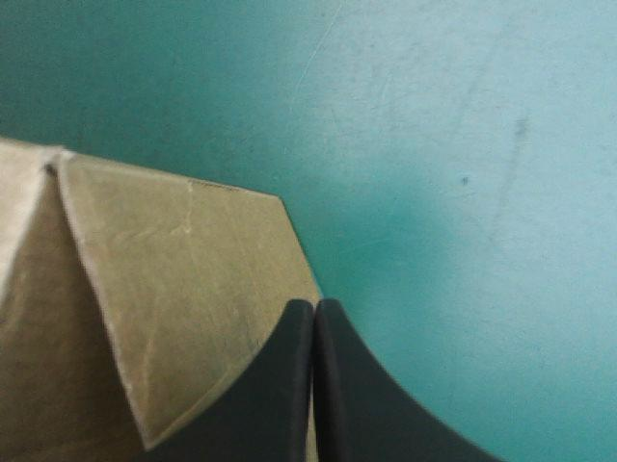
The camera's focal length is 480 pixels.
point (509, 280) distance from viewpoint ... 25cm.
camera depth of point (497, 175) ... 25cm.
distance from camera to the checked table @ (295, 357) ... Checked table not visible.
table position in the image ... (463, 144)
